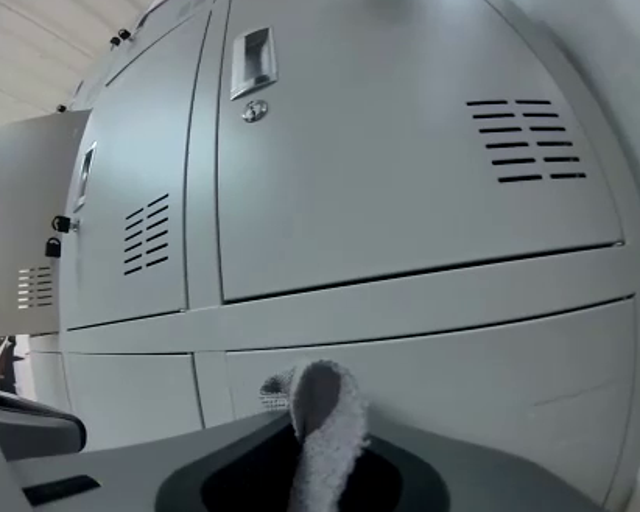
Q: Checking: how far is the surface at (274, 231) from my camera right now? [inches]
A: 5.5 in
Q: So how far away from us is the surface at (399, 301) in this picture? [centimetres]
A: 11.2 cm
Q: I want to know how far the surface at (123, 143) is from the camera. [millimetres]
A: 223 mm
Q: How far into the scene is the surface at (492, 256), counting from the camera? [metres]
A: 0.104 m
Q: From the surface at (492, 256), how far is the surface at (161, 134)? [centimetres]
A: 28.6 cm
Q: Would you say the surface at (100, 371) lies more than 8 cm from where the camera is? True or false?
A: true
